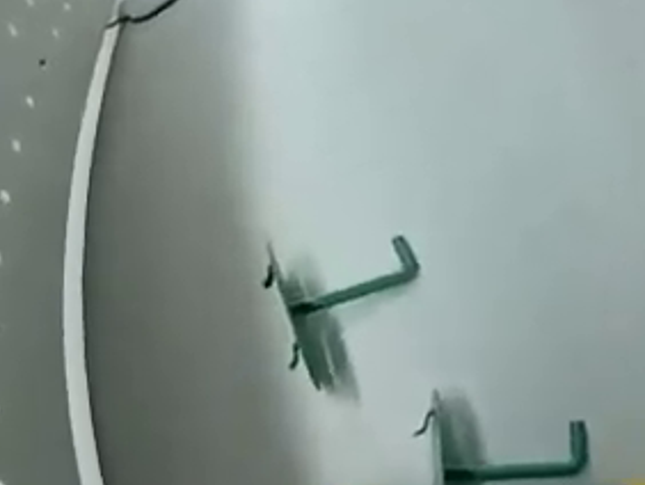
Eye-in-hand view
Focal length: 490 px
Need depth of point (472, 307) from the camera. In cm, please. Approx. 13.5 cm.
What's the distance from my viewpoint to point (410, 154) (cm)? Approx. 16.4 cm.
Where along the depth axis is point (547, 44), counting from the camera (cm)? Approx. 16.7 cm.
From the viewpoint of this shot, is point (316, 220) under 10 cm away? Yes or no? No.
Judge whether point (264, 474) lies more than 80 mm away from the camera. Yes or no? Yes.
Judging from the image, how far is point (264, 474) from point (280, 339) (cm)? Approx. 4.2 cm.
